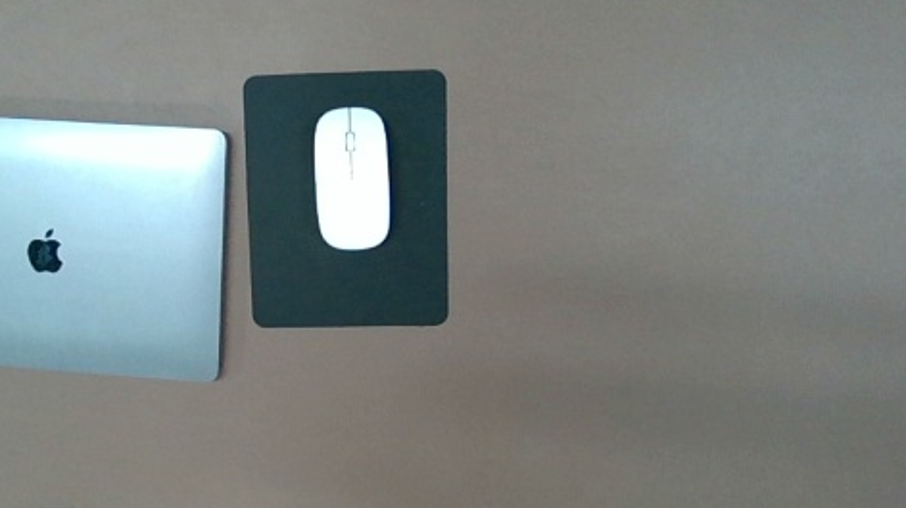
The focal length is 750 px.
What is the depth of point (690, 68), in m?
0.584
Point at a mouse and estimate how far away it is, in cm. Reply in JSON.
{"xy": [348, 146], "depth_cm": 58.4}
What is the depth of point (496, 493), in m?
0.641
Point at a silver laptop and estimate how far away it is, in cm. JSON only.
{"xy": [41, 244], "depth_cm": 62.3}
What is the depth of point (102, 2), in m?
0.599
